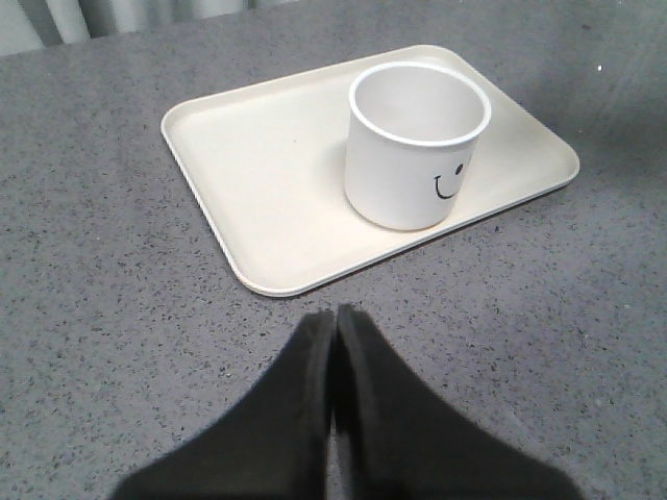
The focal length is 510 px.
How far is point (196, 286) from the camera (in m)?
0.335
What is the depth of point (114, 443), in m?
0.269
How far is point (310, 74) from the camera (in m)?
0.489
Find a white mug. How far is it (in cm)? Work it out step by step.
Pixel: (420, 115)
Edges: (413, 229), (422, 62)
Apparent span = √((422 − 413)² + (229 − 62)²) = 167 px
Actual span ≈ 11.9 cm
Distance = focal length × actual span ÷ apparent span = 510 × 11.9 ÷ 167 = 36.3 cm
